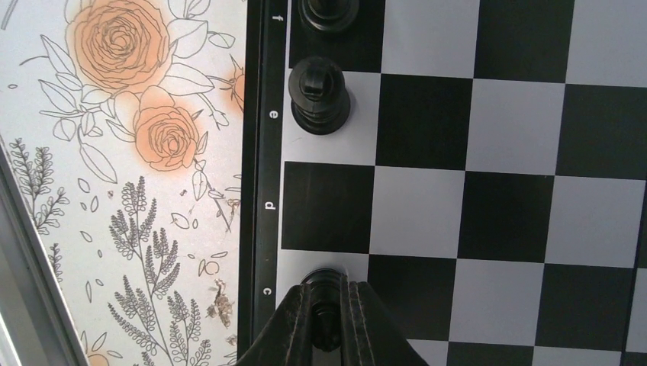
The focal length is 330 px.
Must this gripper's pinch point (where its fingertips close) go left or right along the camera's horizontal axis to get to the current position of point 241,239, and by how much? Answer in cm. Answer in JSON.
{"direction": "left", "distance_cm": 3.3}

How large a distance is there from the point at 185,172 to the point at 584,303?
16.0 centimetres

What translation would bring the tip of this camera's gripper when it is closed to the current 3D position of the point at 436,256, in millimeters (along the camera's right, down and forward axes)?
(39, -8, 23)

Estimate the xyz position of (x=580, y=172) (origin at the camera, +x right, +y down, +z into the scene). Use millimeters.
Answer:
(90, -5, 114)

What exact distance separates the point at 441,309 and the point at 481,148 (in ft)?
0.20

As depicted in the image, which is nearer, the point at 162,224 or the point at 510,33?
the point at 510,33

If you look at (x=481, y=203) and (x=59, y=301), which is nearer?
(x=481, y=203)

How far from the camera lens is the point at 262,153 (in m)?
0.12

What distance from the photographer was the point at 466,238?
0.385 feet

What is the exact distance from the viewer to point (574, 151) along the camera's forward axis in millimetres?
114

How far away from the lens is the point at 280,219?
0.387 ft

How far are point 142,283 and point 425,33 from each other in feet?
0.48

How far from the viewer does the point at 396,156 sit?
0.12 m

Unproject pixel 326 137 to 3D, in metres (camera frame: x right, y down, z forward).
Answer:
(0.000, -0.017, 0.115)

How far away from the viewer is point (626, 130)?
11.3cm

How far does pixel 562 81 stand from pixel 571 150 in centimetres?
2.4

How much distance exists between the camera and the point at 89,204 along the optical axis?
135mm

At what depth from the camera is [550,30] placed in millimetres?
110

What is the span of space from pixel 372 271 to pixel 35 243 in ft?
0.46

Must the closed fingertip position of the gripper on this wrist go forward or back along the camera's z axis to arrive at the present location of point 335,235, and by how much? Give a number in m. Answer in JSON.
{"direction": "forward", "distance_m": 0.023}

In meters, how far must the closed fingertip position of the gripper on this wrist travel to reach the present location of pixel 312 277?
0.02

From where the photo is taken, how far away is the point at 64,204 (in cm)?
13.5

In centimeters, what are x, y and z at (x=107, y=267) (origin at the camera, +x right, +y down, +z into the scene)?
(-9.2, 3.4, 13.7)

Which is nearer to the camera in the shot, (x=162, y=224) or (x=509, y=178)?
(x=509, y=178)
